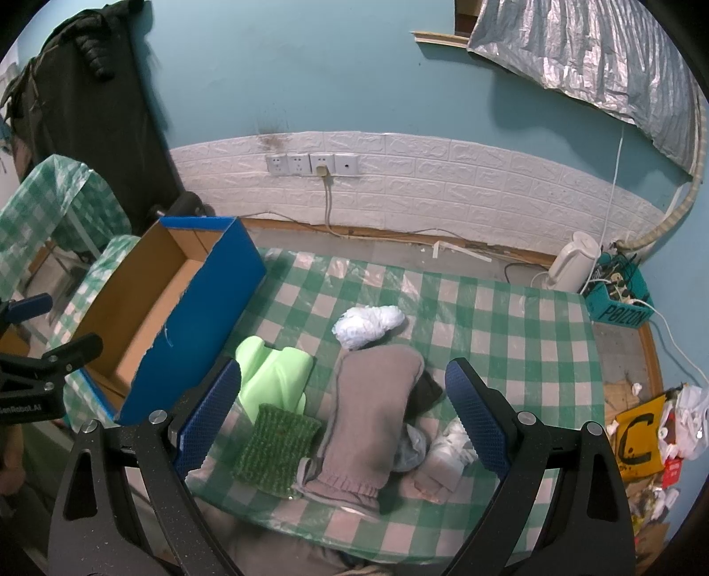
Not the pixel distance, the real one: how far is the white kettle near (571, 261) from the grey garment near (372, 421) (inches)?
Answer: 31.7 inches
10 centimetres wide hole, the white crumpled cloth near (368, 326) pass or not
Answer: Yes
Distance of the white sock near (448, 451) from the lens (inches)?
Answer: 9.2 inches
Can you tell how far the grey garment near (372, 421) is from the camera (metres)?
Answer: 0.237 metres
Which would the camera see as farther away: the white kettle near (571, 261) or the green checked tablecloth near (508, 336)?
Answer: The white kettle
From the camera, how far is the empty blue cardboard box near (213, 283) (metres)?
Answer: 0.317 metres
